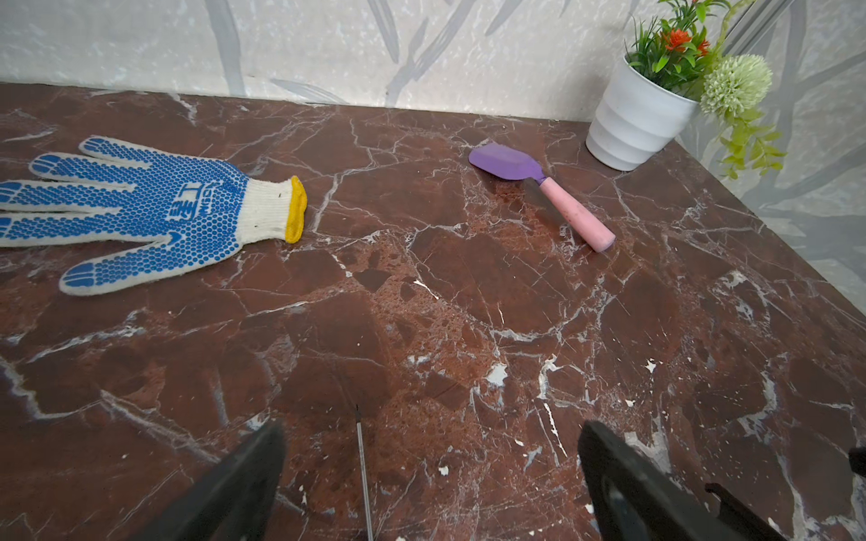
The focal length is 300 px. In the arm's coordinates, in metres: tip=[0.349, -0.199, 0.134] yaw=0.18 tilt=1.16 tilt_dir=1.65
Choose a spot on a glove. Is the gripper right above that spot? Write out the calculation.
Glove: pixel (140, 194)
Going straight down, the gripper lands at: (383, 489)
Offset right in the picture ≈ -0.226 m
Offset up in the picture ≈ 0.190 m
Picture right, in the arm's axes = (cos(yaw), sin(yaw)) = (cos(0.18), sin(0.18)) = (0.984, 0.179)
Picture up, in the arm's axes = (-sin(yaw), cos(yaw)) = (-0.179, 0.984)
Move = offset right * picture right + offset up * picture up = -0.226 * (0.984, 0.179) + 0.190 * (-0.179, 0.984) = (-0.256, 0.147) m
New position = tip + move = (0.349, -0.199) + (-0.256, 0.147) = (0.093, -0.052) m
Length of the move = sqrt((-0.256)^2 + 0.147^2) = 0.295 m
Lined up (within 0.02 m)? 0.295 >= 0.02, so no
